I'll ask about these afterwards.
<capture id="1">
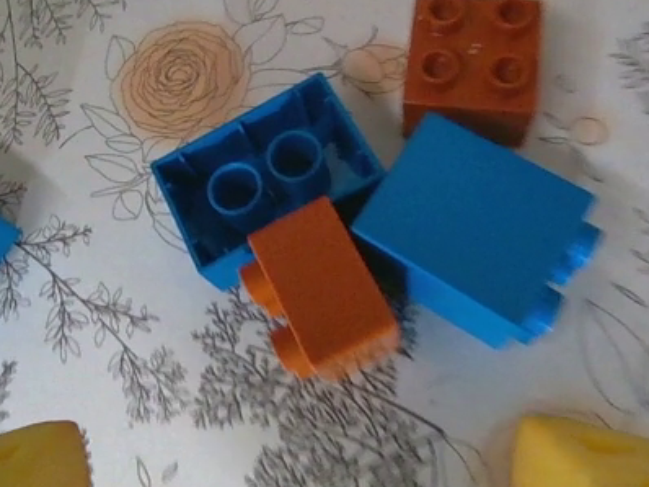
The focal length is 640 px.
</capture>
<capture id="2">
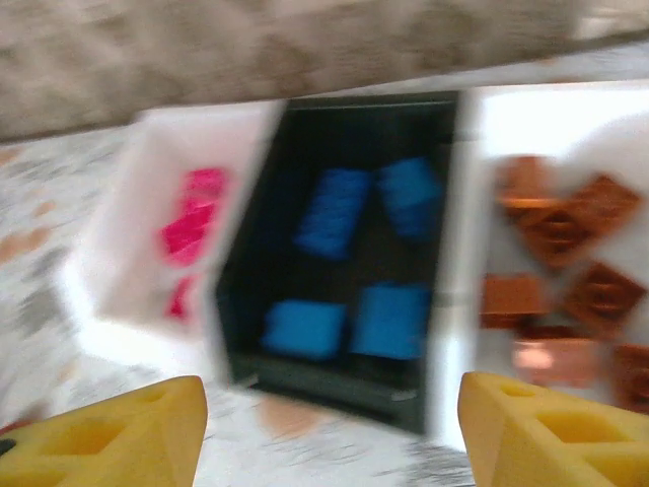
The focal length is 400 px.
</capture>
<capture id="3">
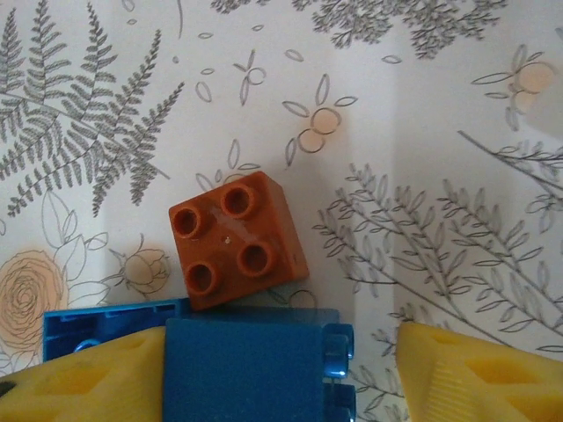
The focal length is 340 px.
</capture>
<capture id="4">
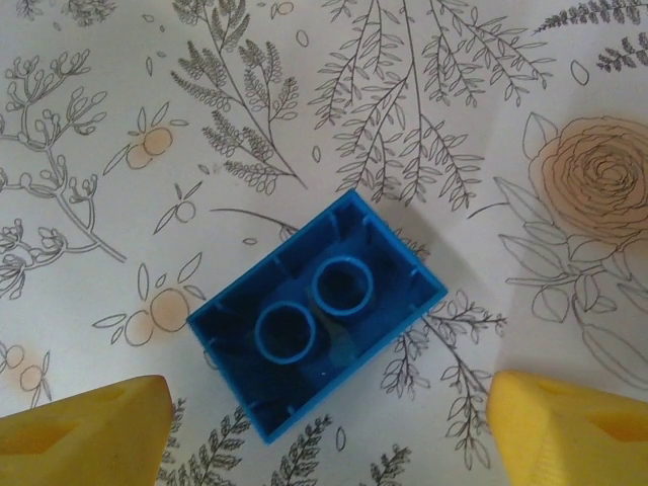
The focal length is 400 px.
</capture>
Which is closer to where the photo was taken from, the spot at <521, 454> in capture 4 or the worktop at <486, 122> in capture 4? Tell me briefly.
The spot at <521, 454> in capture 4 sits closer.
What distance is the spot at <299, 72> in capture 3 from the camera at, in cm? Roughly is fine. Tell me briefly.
The depth is 12 centimeters.
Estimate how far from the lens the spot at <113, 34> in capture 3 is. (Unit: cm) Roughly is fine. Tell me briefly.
That's 15 centimeters.
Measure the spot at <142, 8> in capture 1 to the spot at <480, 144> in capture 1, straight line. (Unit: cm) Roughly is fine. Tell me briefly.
I get 12 centimeters.
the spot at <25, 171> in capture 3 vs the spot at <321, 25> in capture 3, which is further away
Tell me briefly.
The spot at <25, 171> in capture 3 is deeper.
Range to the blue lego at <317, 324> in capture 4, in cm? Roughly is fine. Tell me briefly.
Looks like 9 centimeters.
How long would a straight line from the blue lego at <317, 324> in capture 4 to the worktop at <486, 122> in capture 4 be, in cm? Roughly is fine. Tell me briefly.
8 centimeters
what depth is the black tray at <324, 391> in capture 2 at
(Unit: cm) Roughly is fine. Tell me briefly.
The depth is 21 centimeters.
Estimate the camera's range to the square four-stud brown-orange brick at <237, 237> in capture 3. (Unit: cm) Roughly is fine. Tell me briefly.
I'd estimate 9 centimeters.
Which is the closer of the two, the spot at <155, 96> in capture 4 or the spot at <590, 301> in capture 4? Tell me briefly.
The nearer one is the spot at <590, 301> in capture 4.
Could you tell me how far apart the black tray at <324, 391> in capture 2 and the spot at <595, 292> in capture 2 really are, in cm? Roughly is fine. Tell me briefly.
About 15 centimeters apart.
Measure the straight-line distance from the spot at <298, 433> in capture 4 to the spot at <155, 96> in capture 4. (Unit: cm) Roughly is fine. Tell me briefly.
12 centimeters or so.
